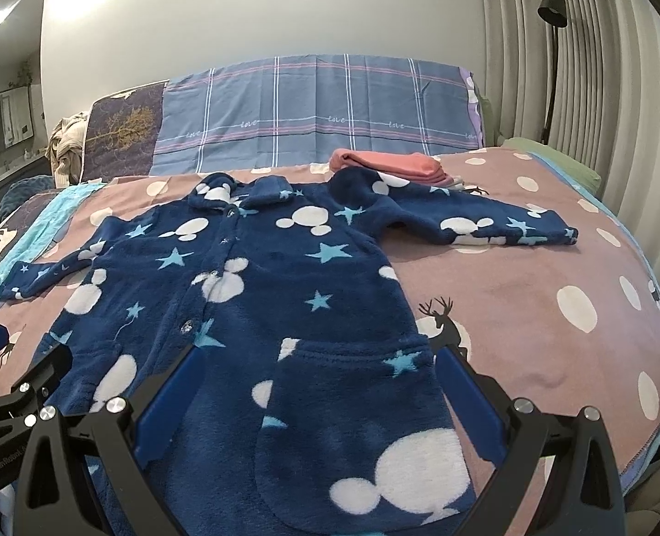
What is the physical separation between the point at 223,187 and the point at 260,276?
28.1cm

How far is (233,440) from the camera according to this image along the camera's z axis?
0.499 feet

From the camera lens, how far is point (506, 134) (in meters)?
1.21

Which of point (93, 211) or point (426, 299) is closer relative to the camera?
point (426, 299)

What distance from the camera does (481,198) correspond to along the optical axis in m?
0.43

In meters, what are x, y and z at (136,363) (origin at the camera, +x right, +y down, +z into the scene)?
(-0.178, 0.089, 0.207)

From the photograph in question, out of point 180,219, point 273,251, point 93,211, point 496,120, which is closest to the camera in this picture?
point 273,251

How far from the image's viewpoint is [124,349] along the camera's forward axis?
8.57 inches

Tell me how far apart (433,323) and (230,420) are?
8.04 inches

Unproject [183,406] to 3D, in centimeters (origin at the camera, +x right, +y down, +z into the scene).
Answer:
(-5.4, 5.2, 8.7)

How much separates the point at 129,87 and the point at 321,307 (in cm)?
162.2

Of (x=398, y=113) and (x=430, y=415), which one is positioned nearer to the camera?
(x=430, y=415)

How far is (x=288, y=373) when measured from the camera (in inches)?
8.07

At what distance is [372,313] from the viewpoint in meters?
0.26

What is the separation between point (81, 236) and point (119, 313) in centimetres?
47.9

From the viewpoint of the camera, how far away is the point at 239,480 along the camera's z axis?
12.6cm

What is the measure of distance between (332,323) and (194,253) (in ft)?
0.72

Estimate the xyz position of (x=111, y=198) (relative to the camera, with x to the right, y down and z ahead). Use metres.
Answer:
(-0.649, -0.209, 0.642)

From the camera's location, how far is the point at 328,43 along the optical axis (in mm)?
1025

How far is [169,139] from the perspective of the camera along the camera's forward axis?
101.4 cm

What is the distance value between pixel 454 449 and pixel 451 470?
0.60 inches

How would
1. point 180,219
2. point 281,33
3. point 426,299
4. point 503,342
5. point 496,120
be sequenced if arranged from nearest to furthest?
point 503,342 < point 426,299 < point 180,219 < point 281,33 < point 496,120

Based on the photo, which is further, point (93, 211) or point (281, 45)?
point (281, 45)
